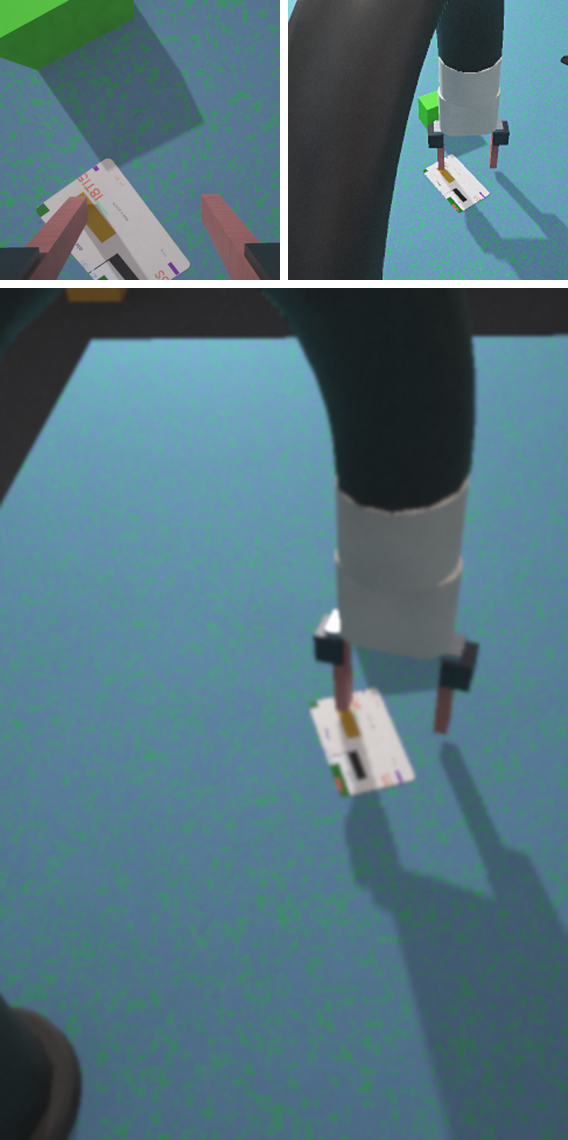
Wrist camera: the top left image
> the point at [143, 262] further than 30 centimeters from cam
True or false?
False
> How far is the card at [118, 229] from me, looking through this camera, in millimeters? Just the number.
136
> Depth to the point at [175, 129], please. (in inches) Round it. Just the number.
5
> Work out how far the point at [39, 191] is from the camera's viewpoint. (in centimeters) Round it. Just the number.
13
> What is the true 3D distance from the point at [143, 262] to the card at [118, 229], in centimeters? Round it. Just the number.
3
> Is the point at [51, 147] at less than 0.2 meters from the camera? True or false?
True
